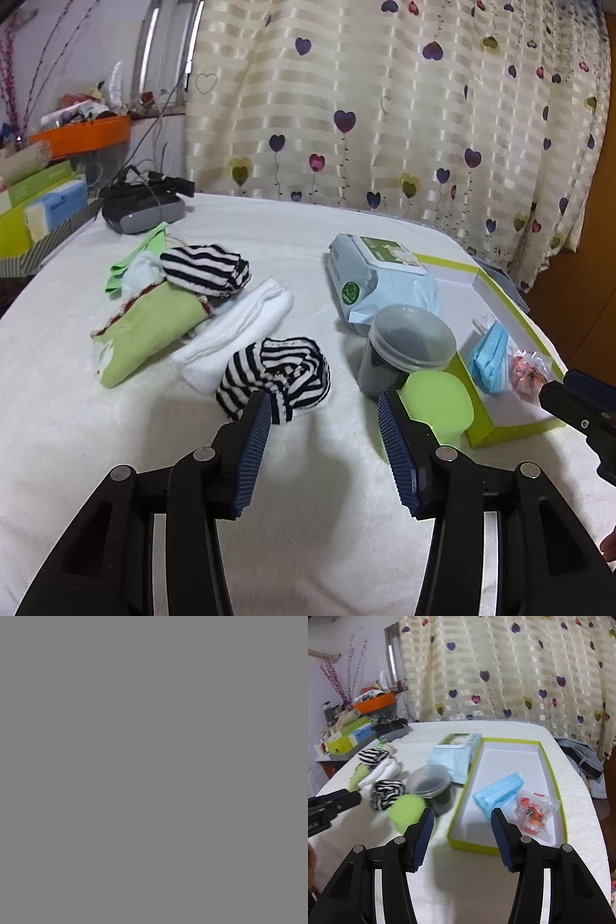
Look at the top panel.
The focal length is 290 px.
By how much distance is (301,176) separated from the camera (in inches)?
27.67

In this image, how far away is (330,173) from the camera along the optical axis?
73.3 centimetres

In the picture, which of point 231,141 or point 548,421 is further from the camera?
point 231,141

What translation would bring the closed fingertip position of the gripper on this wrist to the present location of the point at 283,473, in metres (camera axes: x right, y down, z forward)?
(-0.023, 0.065, 0.038)

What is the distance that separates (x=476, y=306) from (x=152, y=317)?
39.8 centimetres

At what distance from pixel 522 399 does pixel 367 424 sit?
182 mm

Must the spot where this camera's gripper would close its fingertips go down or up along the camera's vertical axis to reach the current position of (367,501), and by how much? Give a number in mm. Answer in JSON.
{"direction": "down", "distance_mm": 83}

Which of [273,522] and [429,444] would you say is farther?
[273,522]

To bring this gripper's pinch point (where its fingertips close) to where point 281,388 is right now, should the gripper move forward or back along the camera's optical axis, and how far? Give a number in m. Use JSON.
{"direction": "forward", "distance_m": 0.063}

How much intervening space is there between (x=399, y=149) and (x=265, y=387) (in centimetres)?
74.8

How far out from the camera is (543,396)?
0.414ft

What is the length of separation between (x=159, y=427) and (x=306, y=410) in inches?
4.33

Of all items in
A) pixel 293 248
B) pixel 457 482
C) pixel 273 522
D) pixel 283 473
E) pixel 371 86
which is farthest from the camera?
pixel 371 86

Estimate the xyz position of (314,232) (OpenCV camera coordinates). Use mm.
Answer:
(9, -124, 473)

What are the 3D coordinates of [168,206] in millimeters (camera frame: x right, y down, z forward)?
(-230, -168, 420)

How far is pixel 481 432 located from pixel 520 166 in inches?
37.22

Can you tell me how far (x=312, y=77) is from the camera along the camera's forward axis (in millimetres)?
552

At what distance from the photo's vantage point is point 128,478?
0.199 ft

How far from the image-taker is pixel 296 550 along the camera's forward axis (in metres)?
0.126

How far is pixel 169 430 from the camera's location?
0.578 feet

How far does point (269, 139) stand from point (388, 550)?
2.470ft

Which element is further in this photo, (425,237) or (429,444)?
(425,237)

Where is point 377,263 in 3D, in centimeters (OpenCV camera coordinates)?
(6.5, -4.2, 26.6)

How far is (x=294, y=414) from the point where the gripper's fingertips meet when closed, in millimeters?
87

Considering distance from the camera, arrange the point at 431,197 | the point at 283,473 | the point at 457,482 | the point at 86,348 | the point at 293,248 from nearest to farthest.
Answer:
the point at 457,482 < the point at 283,473 < the point at 86,348 < the point at 293,248 < the point at 431,197

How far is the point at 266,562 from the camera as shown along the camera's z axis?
117mm

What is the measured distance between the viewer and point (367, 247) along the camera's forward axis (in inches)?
11.82
